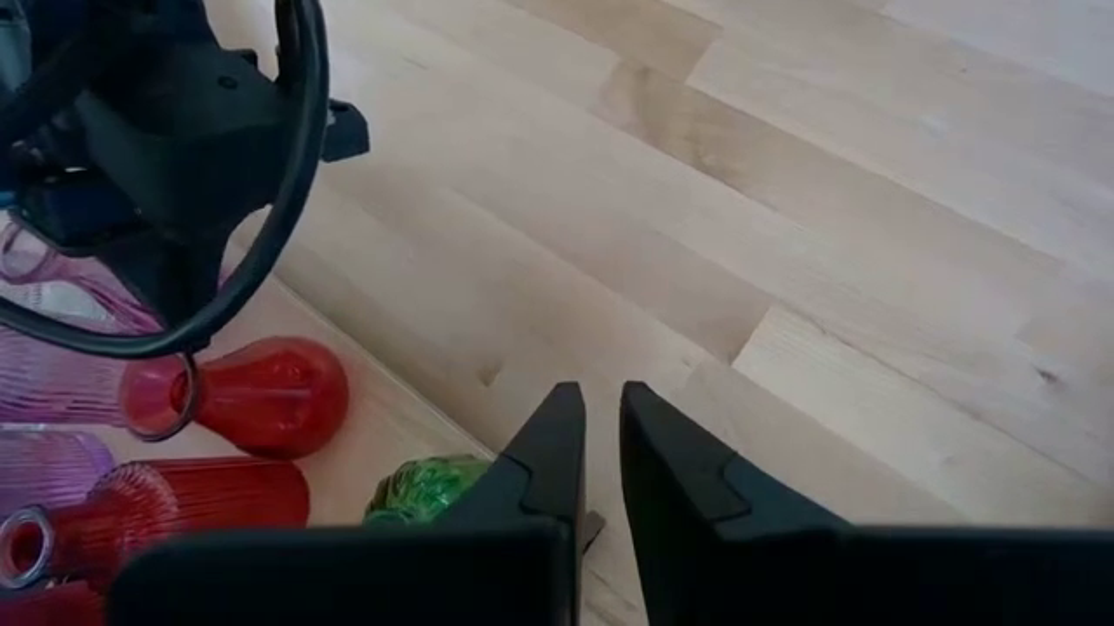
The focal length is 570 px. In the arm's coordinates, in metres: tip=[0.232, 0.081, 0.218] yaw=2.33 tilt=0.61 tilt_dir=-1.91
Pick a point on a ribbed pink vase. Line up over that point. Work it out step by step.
Ribbed pink vase: at (56, 461)
Going straight down, the gripper lands at: (693, 409)
Offset right in the picture ≈ -0.358 m
Offset up in the picture ≈ -0.033 m
Picture right, in the arm's axes = (cos(yaw), sin(yaw)) = (cos(2.33), sin(2.33)) = (-0.688, 0.725)
Picture up, in the arm's axes = (-sin(yaw), cos(yaw)) = (-0.725, -0.688)
Move = offset right · picture right + offset up · picture up = -0.358 · (-0.688, 0.725) + (-0.033) · (-0.725, -0.688) = (0.270, -0.237) m
Target = tip + move = (0.232, 0.081) + (0.270, -0.237) = (0.502, -0.156) m
Distance to move = √(0.270² + (-0.237)²) = 0.359 m
Lined up already (within 0.02 m)? 0.359 ≥ 0.02, so no
